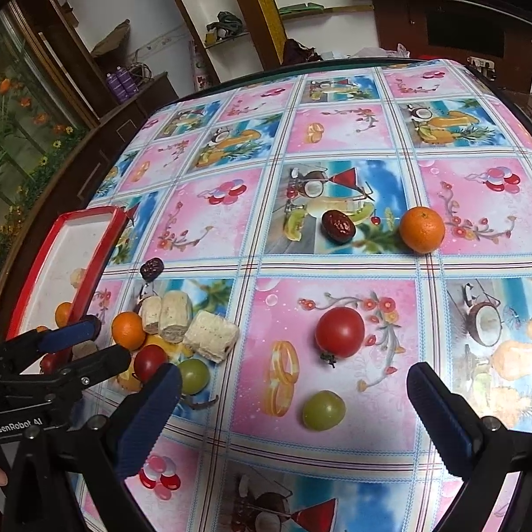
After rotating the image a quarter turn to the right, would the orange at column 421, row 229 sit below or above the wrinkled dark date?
Below
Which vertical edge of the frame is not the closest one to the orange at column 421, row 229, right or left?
Left
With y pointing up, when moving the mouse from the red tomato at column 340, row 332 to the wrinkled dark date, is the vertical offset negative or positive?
Positive
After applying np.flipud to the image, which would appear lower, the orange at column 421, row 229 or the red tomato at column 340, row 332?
The orange
